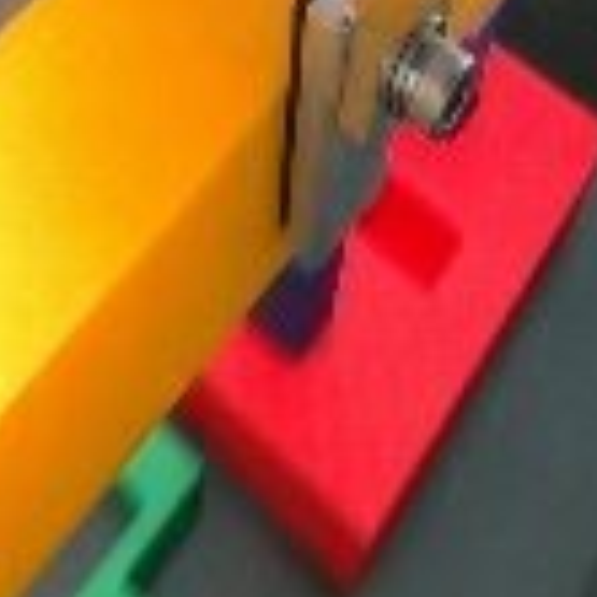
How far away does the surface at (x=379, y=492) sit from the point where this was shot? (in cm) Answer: Roughly 37.2 cm.
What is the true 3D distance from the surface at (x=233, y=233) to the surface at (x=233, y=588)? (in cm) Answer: Around 29.1 cm, point to point.
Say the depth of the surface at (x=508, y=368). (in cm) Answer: About 47.1 cm from the camera.
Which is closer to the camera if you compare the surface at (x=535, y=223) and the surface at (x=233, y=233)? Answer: Should be the surface at (x=233, y=233).
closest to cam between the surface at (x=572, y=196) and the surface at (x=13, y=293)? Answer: Pretty sure it's the surface at (x=13, y=293).
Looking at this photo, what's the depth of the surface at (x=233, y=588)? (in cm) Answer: That's 40.4 cm.
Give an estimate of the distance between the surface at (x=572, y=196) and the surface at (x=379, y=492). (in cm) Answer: That's roughly 16.7 cm.
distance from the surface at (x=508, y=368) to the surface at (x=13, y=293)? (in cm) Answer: ~39.3 cm
